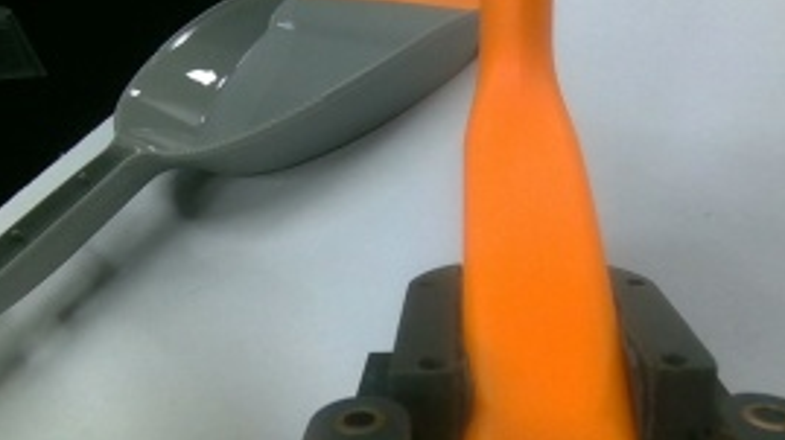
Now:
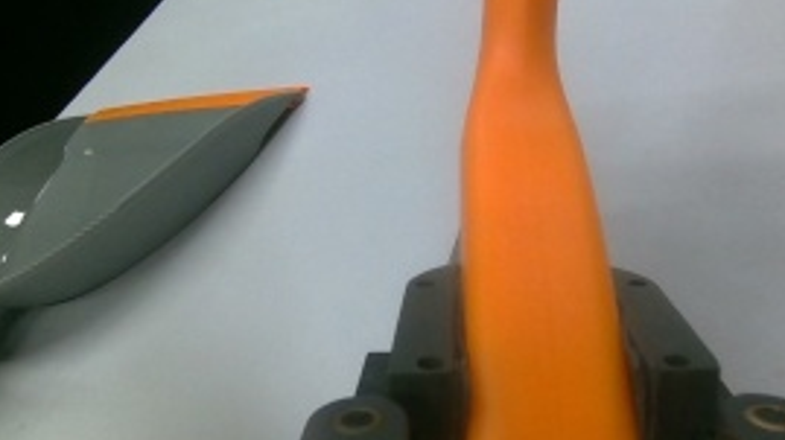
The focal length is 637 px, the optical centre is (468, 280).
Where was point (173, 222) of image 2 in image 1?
[368, 120]
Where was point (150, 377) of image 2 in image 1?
[322, 275]
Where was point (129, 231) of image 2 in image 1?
[326, 121]
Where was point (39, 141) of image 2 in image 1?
[250, 5]
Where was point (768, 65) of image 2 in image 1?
out of view
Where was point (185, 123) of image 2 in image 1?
[393, 15]
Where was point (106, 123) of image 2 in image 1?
out of view
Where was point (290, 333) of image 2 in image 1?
hidden
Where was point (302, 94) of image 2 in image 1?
hidden
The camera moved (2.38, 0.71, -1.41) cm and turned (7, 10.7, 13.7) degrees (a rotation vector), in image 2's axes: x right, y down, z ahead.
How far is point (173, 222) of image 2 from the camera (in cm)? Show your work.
Same point in image 1: (368, 120)
Lens distortion: small
Without the rotation = (368, 120) rotated by (-7, -10.7, -13.7) degrees = (218, 237)
Shift in x = 218 - 173 = 45 px
Pixels from centre = 218 - 468 = -250 px
Depth = (focal length * move right - pixels from centre * move ahead) / shift = (637 * 2.38 - (-250) * (-1.41)) / 45 = (1516.06 - 352.5) / 45 = 1163.56 / 45 = 25.9 cm
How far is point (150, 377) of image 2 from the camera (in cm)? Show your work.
Same point in image 1: (322, 275)
Lens distortion: small
Without the rotation = (322, 275) rotated by (-7, -10.7, -13.7) degrees = (201, 407)
Shift in x = 201 - 150 = 51 px
Pixels from centre = 201 - 468 = -267 px
Depth = (focal length * move right - pixels from centre * move ahead) / shift = (637 * 2.38 - (-267) * (-1.41)) / 51 = (1516.06 - 376.47) / 51 = 1139.59 / 51 = 22.3 cm
